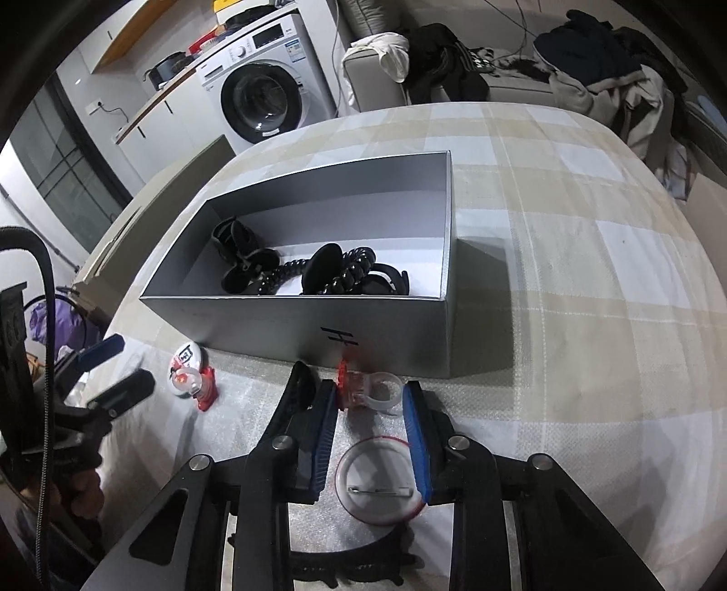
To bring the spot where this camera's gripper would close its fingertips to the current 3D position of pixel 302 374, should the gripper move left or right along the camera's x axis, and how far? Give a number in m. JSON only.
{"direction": "left", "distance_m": 0.038}

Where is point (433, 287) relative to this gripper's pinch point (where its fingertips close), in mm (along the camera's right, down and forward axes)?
(34, -53, 28)

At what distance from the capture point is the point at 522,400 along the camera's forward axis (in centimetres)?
11.3

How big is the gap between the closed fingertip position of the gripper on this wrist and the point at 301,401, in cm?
3.8

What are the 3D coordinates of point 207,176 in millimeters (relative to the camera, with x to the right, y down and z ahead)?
(-352, -298, 468)

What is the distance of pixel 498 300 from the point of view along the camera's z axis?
0.472ft

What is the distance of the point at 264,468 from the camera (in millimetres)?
63

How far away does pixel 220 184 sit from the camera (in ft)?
1.246

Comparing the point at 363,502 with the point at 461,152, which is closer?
the point at 363,502

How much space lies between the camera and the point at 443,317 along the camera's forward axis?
0.279 feet

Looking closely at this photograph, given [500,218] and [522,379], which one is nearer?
[522,379]

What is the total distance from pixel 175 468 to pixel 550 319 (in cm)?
25.1

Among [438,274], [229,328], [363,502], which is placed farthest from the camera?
[438,274]

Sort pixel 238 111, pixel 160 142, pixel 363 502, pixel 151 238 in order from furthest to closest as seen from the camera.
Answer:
pixel 160 142, pixel 238 111, pixel 151 238, pixel 363 502

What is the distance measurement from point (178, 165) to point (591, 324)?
76.0cm

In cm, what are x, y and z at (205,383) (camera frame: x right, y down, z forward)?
(-10.9, 4.4, 15.6)

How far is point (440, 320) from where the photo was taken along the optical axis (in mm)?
86

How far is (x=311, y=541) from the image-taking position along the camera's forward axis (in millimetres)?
98

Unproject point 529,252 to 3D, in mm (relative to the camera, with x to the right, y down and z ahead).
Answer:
(100, -40, 155)

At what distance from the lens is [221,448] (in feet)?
0.446

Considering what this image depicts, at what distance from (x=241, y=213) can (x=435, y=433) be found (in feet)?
0.651

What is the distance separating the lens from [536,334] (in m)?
0.128

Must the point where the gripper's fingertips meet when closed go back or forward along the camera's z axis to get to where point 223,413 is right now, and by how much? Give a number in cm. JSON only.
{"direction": "forward", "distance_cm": 2.0}

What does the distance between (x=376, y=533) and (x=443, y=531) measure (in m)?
0.029

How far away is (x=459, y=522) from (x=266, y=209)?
20.8 cm

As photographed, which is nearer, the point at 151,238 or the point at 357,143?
the point at 357,143
